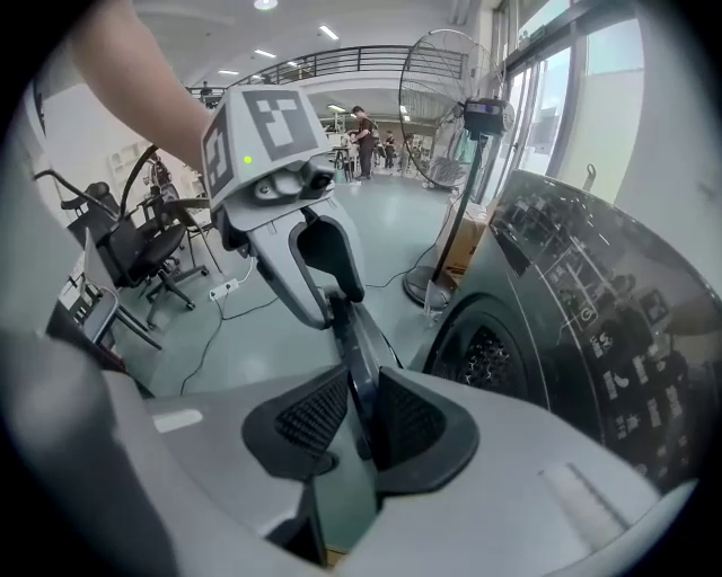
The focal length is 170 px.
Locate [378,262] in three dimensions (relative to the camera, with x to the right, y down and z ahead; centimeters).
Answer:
(12.2, -18.3, 138.3)

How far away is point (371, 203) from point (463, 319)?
2.372 metres

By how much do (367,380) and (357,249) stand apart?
4.85 inches

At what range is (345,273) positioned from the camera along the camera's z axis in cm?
17.8

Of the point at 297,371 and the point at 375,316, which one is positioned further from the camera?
the point at 375,316

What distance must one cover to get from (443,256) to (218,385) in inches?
56.30

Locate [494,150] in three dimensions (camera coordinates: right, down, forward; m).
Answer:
(1.897, -1.941, 1.713)

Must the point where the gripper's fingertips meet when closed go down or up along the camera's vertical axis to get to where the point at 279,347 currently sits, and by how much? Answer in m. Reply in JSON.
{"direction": "down", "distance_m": 0.284}

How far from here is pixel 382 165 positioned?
12.340 feet

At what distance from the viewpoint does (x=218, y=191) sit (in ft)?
0.283

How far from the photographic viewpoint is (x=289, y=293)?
12.4cm

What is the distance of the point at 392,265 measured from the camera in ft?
4.451

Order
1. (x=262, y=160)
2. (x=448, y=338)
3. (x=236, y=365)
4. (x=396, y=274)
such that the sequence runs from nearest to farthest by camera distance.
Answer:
(x=262, y=160)
(x=448, y=338)
(x=236, y=365)
(x=396, y=274)

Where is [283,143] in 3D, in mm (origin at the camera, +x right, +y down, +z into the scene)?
(-55, -97, 91)

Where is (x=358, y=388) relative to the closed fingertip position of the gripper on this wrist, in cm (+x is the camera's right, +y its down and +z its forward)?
(0.3, 1.9, 0.1)

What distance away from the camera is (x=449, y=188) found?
307.6 centimetres

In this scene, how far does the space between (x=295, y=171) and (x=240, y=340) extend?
3.389 feet

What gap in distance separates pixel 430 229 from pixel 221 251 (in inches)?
87.69

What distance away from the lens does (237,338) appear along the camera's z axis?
82.2 cm

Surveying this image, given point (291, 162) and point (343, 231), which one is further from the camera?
point (343, 231)

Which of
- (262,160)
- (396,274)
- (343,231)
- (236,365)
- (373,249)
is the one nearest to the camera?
(262,160)

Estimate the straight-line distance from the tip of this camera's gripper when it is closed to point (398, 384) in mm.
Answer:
33

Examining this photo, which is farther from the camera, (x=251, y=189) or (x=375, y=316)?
(x=375, y=316)

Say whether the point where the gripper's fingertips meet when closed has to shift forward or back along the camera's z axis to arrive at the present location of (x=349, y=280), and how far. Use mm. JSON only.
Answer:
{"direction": "forward", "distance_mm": 70}

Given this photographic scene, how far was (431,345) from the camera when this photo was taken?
1.641 feet

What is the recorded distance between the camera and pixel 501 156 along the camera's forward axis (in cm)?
168.2

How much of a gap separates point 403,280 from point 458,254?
0.440m
